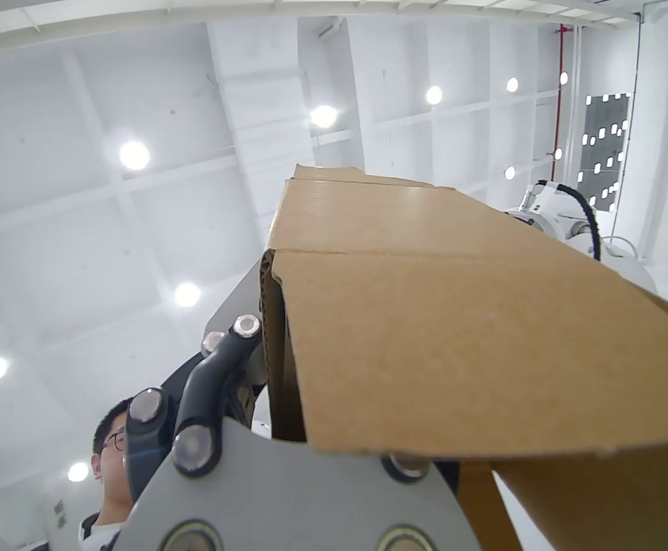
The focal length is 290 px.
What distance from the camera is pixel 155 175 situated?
128.51 inches

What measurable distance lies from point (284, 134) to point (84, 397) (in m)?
4.62

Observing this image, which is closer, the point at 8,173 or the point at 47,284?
the point at 8,173

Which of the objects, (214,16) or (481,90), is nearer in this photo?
(214,16)

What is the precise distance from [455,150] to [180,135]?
14.443 feet

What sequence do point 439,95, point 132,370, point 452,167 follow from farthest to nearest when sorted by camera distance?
point 452,167 > point 439,95 > point 132,370

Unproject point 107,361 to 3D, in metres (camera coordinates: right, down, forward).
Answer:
(-3.177, 1.229, 3.678)

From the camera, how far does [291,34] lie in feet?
11.23

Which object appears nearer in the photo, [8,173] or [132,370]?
[8,173]

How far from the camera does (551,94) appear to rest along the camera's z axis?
5.51m

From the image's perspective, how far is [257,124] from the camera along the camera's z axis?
354.5 cm

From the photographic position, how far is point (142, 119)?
9.975 feet

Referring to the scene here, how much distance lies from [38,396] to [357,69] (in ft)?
20.88

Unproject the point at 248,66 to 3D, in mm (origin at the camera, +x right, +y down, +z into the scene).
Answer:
(-1094, -2638, 3302)

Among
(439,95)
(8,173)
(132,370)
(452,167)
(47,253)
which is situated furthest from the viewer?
(452,167)

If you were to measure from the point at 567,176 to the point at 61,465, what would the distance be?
405.43 inches

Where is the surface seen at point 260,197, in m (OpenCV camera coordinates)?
(-1.063, -1.064, 3.840)

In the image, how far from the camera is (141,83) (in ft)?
9.61

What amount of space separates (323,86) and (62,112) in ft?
11.00

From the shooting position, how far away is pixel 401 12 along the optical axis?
385.8 cm

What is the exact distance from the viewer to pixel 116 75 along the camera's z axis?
2784 mm

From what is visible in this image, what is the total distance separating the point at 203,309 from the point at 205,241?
39.95 inches

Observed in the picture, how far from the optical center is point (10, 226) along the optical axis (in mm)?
2721
